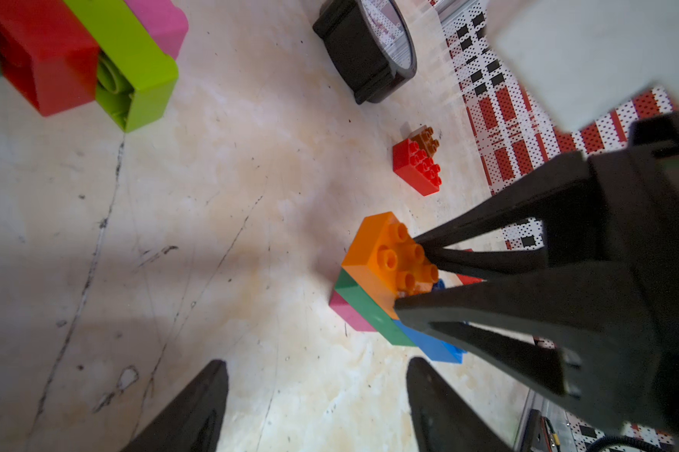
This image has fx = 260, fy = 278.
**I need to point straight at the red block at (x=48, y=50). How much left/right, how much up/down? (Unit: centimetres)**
8.1 left, 9.7 up

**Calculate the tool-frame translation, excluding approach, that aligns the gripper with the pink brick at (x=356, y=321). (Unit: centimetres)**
2.7 right, 4.3 down

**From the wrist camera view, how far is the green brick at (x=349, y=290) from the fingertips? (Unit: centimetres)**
5.7

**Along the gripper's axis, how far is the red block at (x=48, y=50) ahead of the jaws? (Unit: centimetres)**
2.9

